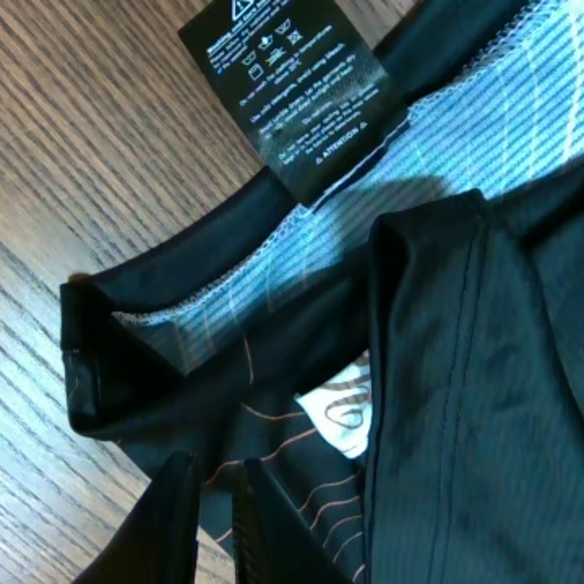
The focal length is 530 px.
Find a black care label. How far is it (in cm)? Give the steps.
Location: (291, 67)
Endpoints: (237, 121), (356, 34)
Apparent span = sqrt((356 - 237)**2 + (121 - 34)**2) = 147 px
Actual span ~ 3.0 cm
Distance from the camera = focal length * actual span / apparent span = 530 * 3.0 / 147 = 10.8 cm
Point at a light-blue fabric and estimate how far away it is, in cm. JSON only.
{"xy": [576, 86], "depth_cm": 11.7}
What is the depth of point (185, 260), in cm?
13.6
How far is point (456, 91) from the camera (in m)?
0.120
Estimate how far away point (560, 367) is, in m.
0.133
